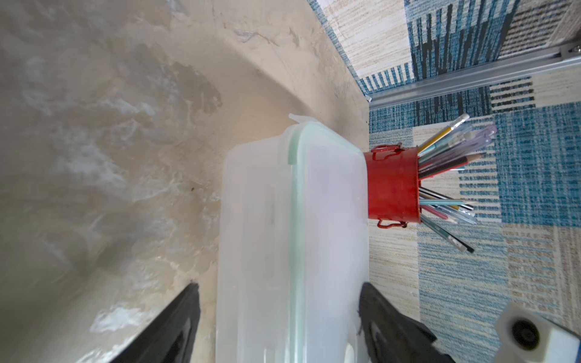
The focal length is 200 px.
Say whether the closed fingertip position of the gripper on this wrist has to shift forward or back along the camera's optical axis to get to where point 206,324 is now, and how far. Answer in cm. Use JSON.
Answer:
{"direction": "forward", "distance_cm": 4.3}

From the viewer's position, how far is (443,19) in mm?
338

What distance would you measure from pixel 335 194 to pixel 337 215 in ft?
0.05

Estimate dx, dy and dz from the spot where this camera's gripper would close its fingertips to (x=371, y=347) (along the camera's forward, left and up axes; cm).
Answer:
(-1.2, -3.7, -1.5)

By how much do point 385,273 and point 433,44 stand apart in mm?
488

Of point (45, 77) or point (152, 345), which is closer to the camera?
point (152, 345)

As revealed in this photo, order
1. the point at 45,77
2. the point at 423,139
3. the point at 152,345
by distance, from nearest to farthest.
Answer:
the point at 152,345, the point at 45,77, the point at 423,139

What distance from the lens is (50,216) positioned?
8.3 centimetres

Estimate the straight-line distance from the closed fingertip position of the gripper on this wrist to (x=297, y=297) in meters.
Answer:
0.009

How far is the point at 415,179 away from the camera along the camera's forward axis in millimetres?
226

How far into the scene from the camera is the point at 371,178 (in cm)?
25.7

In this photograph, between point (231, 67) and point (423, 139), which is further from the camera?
point (423, 139)

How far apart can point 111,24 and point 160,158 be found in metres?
0.07

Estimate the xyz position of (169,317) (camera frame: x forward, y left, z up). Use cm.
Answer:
(7.3, 4.0, -4.7)

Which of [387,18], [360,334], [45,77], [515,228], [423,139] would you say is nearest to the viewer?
[45,77]

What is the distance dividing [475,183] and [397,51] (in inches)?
12.27

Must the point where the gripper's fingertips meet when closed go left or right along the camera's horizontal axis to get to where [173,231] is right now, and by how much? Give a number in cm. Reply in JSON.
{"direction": "left", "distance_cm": 6.5}

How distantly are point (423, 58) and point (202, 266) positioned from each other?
0.54 metres

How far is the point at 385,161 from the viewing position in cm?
25.2

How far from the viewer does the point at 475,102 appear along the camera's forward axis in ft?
1.48

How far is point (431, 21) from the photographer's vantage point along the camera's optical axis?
0.34 m

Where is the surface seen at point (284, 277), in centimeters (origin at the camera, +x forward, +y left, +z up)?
(9.8, -0.2, -4.6)

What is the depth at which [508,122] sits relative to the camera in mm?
415

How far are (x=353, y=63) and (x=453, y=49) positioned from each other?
0.604 ft

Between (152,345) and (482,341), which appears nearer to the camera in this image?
(152,345)

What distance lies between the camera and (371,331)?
0.276 ft

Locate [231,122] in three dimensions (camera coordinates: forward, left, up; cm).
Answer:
(16.2, 3.9, 4.0)
